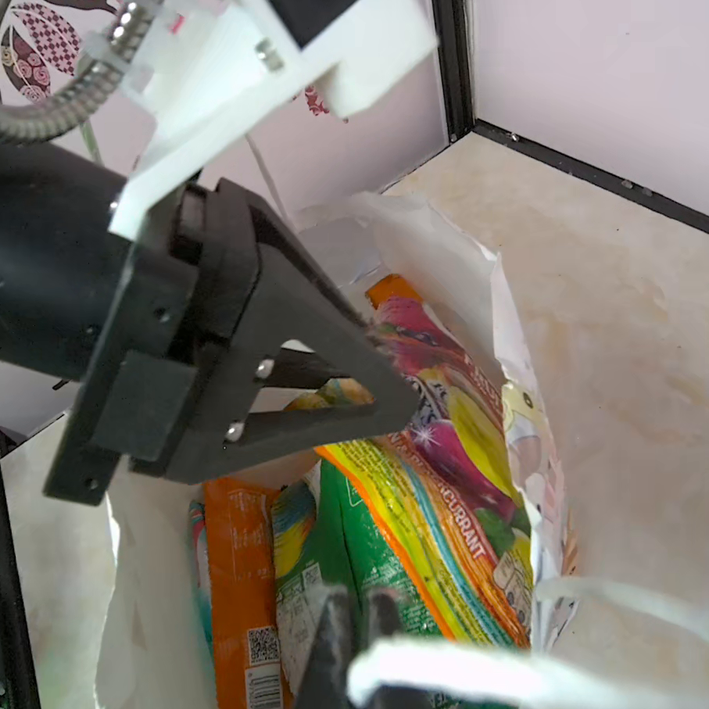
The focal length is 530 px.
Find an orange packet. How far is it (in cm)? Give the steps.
Position in the image: (252, 688)
Opposite edges: (211, 625), (276, 621)
Span in pixels = sqrt((276 - 211)^2 + (625 - 621)^2) = 65 px
True span: about 3.3 cm
Depth = focal length * true span / span in pixels = 530 * 3.3 / 65 = 26.9 cm
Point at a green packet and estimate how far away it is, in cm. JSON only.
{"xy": [330, 542], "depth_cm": 25.6}
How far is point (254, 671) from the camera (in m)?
0.25
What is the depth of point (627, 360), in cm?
46.9
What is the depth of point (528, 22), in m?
0.63
